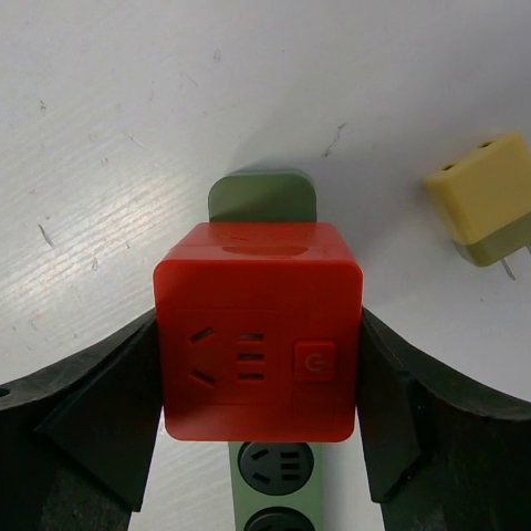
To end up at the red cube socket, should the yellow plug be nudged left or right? Left.
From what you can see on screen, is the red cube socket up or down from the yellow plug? Down.
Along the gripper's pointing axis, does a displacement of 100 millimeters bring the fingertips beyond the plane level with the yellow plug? Yep.
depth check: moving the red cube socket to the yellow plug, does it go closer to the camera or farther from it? Farther.
